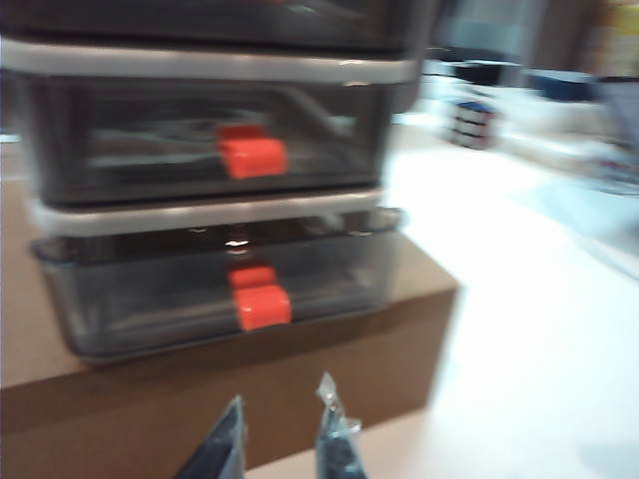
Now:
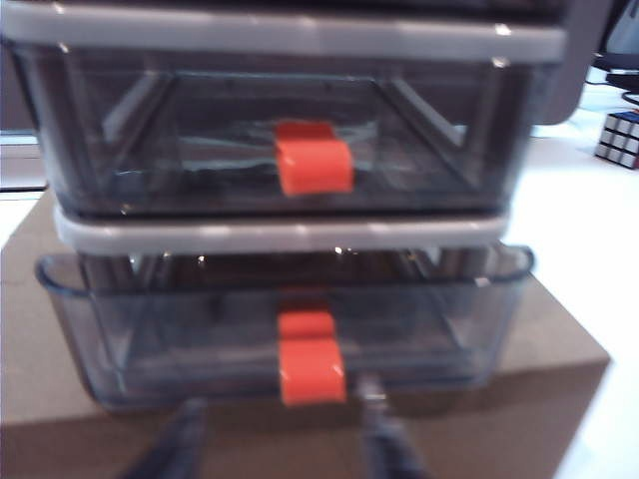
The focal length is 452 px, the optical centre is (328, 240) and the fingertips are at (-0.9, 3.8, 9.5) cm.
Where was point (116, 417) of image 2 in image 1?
[98, 370]
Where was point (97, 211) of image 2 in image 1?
[78, 201]
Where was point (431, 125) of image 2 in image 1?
[325, 125]
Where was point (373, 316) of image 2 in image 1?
[300, 269]
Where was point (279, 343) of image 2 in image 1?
[232, 292]
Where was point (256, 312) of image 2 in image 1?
[212, 274]
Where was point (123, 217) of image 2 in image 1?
[98, 204]
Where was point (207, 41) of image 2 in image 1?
[167, 71]
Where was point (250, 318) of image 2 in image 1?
[207, 279]
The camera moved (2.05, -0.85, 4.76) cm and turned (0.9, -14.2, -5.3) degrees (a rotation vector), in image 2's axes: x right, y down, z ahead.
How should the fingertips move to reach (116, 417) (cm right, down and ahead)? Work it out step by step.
Same point in image 1: (98, 370)
Lens distortion: small
With the camera's turn undone = (98, 370) rotated by (-0.9, 14.2, 5.3) degrees = (215, 351)
Parallax in x = 215 − 116 = 99 px
Pixels from centre = 215 − 328 = -113 px
Depth = (focal length × move right − pixels from centre × move ahead) / parallax = (452 × 2.05 − (-113) × 4.76) / 99 = (926.6 − (-537.88)) / 99 = 1464.48 / 99 = 14.8 cm
Right of the camera = (x − centre x) × depth / focal length = (116 − 328) × 14.8 / 452 = -6.9 cm
Down from the camera = (y − centre y) × depth / focal length = (417 − 240) × 14.8 / 452 = 5.8 cm
Offset = (right, down, depth) − fingertips = (-6.9, 5.8, 14.8) − (-0.9, 3.8, 9.5) = (-6.0, 2.0, 5.3) cm
If I closed now, would that point be between the fingertips? no
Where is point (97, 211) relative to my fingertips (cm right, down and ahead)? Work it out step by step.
Same point in image 1: (78, 201)
Lens distortion: small
With the camera's turn undone = (78, 201) rotated by (-0.9, 14.2, 5.3) degrees = (213, 196)
Parallax in x = 213 − 97 = 116 px
Pixels from centre = 213 − 328 = -115 px
Depth = (focal length × move right − pixels from centre × move ahead) / parallax = (452 × 2.05 − (-115) × 4.76) / 116 = (926.6 − (-547.4)) / 116 = 1474 / 116 = 12.7 cm
Right of the camera = (x − centre x) × depth / focal length = (97 − 328) × 12.7 / 452 = -6.5 cm
Down from the camera = (y − centre y) × depth / focal length = (211 − 240) × 12.7 / 452 = -0.8 cm
Offset = (right, down, depth) − fingertips = (-6.5, -0.8, 12.7) − (-0.9, 3.8, 9.5) = (-5.6, -4.6, 3.2) cm
If I closed now, would that point be between the fingertips? no
